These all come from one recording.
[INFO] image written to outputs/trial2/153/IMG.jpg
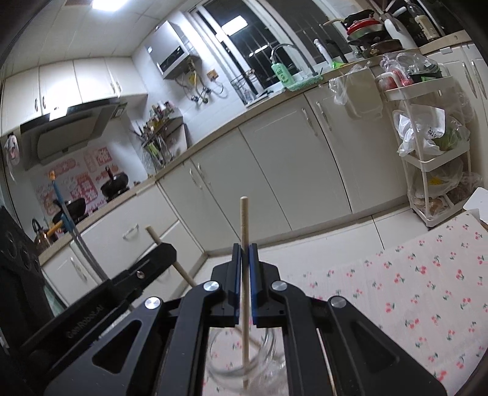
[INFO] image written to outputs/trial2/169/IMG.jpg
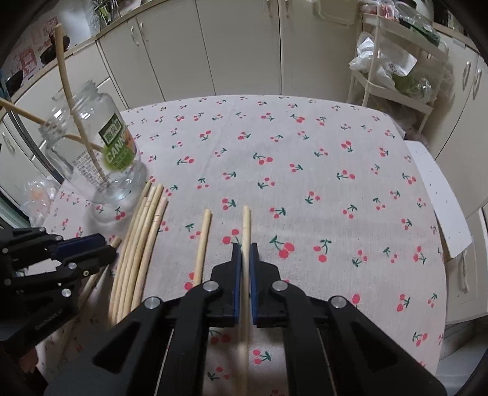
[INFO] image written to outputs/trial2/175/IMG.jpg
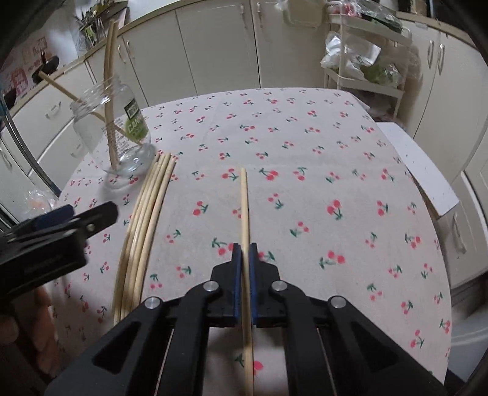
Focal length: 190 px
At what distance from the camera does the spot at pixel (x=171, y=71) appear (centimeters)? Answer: 81.8
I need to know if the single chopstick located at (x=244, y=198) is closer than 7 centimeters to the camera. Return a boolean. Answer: False
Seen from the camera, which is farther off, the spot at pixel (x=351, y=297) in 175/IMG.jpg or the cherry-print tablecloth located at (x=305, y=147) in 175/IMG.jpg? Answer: cherry-print tablecloth located at (x=305, y=147) in 175/IMG.jpg
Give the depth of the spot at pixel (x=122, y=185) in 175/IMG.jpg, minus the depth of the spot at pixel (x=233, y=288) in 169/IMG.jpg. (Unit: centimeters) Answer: 11.6
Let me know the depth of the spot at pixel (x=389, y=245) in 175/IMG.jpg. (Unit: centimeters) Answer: 11.1
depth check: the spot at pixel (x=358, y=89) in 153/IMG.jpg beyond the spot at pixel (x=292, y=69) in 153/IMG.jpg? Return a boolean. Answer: False
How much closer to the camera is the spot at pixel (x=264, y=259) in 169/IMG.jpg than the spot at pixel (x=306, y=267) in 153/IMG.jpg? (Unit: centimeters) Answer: 74.8
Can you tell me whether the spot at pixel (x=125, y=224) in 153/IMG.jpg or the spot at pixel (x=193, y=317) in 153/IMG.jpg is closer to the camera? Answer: spot at pixel (x=193, y=317) in 153/IMG.jpg
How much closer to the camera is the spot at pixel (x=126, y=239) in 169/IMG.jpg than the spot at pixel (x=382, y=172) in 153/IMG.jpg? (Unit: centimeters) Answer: 59.2
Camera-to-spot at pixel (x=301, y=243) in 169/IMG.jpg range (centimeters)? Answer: 12.7
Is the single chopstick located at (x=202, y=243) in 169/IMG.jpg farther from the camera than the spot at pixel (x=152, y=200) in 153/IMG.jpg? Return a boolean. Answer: False
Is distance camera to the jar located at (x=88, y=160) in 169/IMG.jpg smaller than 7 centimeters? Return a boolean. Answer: False
